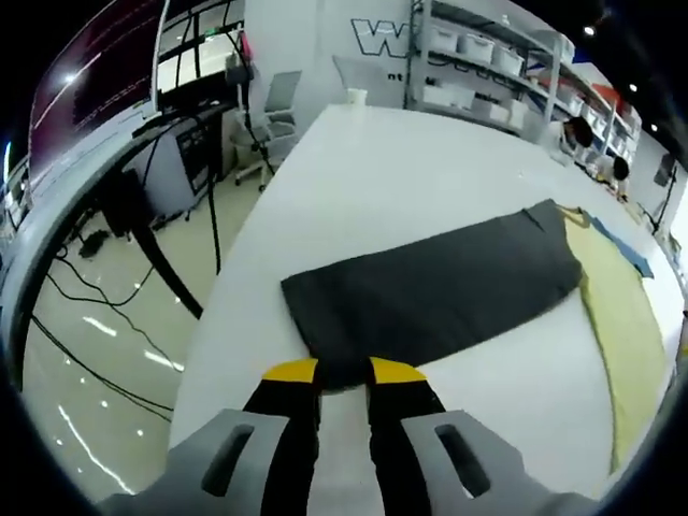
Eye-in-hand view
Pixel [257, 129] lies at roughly 1657 millimeters from the camera.
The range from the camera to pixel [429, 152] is 396 millimeters.
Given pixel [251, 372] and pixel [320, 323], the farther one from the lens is pixel [320, 323].
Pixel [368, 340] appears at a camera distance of 139 millimeters.
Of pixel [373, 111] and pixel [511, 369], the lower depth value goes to pixel [511, 369].
